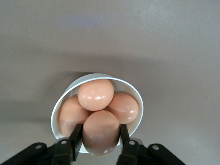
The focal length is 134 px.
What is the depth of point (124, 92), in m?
0.193
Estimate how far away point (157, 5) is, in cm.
17.6
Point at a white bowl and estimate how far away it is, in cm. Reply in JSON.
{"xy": [137, 99], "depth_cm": 17.2}
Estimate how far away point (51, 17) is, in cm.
15.1
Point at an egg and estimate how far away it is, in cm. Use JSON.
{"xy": [101, 132], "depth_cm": 13.0}
